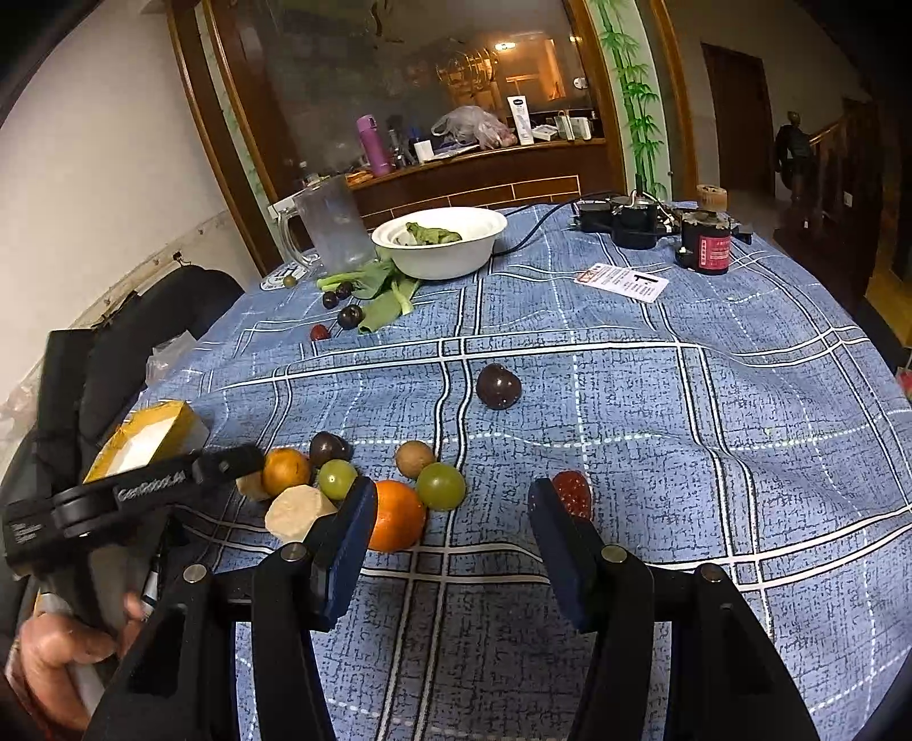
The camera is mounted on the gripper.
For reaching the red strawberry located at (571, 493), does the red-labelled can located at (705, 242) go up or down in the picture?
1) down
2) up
1) down
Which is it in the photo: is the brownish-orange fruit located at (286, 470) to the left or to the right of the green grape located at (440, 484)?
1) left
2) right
1) left
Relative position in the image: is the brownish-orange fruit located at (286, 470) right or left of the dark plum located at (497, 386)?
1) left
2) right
1) left
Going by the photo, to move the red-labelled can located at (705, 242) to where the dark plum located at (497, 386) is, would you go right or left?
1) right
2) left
2) left
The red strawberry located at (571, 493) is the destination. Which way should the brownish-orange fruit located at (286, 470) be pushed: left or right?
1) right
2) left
1) right
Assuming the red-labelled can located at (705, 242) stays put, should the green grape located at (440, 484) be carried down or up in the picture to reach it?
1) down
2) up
2) up
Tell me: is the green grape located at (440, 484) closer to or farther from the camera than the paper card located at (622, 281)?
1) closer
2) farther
1) closer
